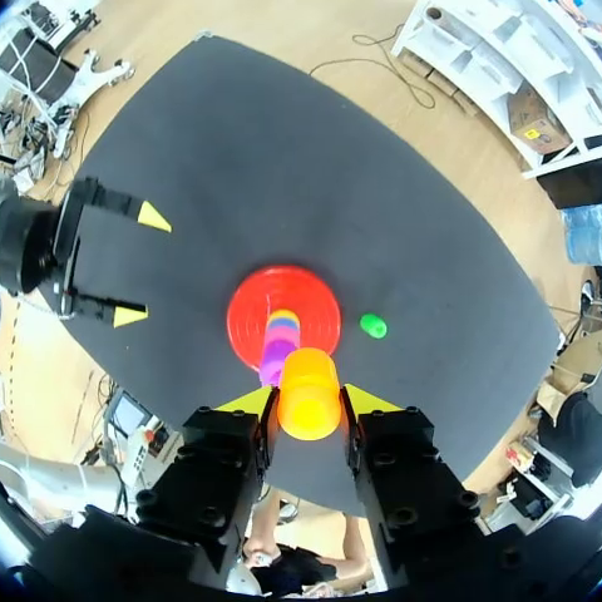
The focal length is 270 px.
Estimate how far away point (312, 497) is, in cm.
45.3
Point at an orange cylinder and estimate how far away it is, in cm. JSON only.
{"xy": [307, 410], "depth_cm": 10.7}
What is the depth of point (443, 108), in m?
1.102
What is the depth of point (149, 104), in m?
0.332
